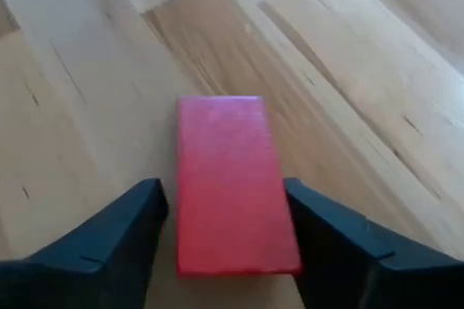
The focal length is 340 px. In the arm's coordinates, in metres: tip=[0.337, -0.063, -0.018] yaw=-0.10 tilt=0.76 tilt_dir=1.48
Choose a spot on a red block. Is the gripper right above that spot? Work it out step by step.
Red block: at (232, 185)
Spot straight below the gripper: (220, 191)
Gap right in the picture ≈ 0.000 m
Gap up in the picture ≈ -0.005 m
Picture right, in the arm's axes = (cos(yaw), sin(yaw)) = (cos(-0.10), sin(-0.10)) = (0.995, -0.100)
Picture up, in the arm's axes = (-sin(yaw), cos(yaw)) = (0.100, 0.995)
Move = gap right × picture right + gap up × picture up = 0.000 × (0.995, -0.100) + (-0.005) × (0.100, 0.995) = (-0.001, -0.005) m
Goal = tip + move = (0.337, -0.063) + (-0.001, -0.005) = (0.336, -0.068) m
Distance to move = √((-0.001)² + (-0.005)²) = 0.005 m
Lined up (within 0.02 m)? 0.005 < 0.02, so yes
